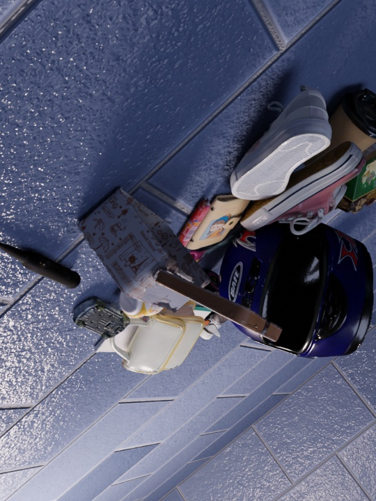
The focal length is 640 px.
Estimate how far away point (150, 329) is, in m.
1.23
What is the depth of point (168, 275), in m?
0.79
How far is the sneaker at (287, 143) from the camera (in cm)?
92.3
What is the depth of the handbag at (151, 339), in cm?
118.9
